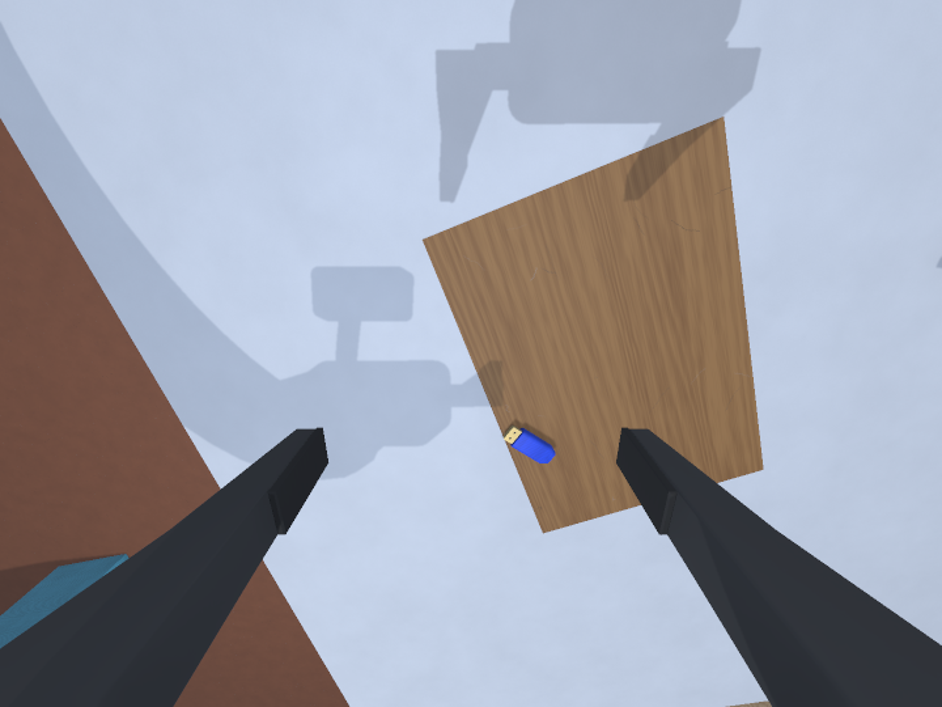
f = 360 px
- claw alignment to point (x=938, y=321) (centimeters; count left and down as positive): [-35.5, -0.5]
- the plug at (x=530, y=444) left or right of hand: right
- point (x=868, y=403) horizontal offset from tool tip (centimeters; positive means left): -32.8
